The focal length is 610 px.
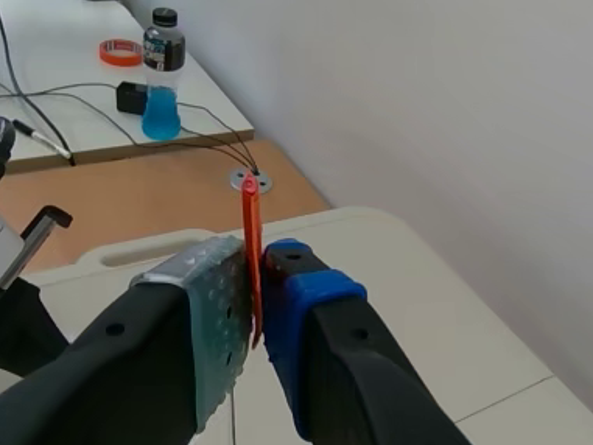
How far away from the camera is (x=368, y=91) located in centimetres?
92.4

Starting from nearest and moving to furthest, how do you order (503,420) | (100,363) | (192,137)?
(100,363)
(503,420)
(192,137)

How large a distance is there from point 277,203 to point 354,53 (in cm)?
27.4

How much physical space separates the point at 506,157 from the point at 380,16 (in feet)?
0.943

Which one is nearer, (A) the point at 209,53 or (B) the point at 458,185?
(B) the point at 458,185

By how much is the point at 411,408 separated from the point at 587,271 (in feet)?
2.203

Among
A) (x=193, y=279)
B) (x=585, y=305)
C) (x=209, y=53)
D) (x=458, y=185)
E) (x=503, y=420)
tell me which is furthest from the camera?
(x=209, y=53)

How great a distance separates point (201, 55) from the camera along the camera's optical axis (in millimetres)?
1377

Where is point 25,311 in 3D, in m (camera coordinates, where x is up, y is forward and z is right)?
(-0.039, 0.264, -0.117)

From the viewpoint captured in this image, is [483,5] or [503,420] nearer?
[503,420]

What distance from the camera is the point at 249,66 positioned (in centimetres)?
120.3

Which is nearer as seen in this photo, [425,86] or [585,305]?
[585,305]

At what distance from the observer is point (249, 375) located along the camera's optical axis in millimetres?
491

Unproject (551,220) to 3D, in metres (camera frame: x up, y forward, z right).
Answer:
(0.003, 0.694, 0.295)

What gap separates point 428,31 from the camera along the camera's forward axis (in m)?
0.799

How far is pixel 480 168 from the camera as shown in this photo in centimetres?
77.0

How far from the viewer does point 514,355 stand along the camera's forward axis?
1.826 ft

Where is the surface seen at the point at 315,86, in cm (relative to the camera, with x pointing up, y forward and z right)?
(22.9, 103.6, 3.2)

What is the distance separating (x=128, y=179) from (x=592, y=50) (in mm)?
713

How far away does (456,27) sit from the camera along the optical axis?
0.757 m

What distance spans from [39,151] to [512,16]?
0.751 metres

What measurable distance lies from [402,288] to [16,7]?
123.9 cm

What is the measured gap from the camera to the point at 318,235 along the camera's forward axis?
0.639 meters
